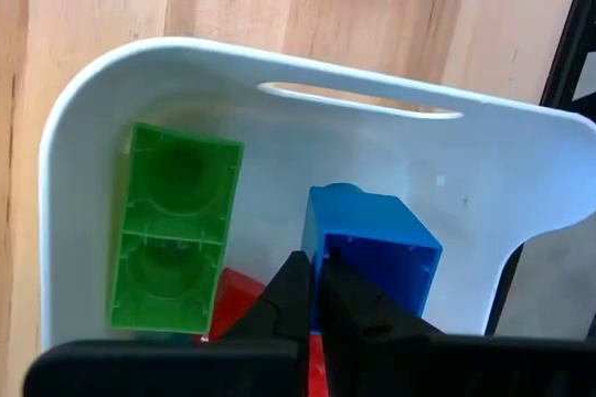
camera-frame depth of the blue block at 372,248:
102mm
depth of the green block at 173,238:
105mm
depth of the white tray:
67mm
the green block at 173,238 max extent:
60mm
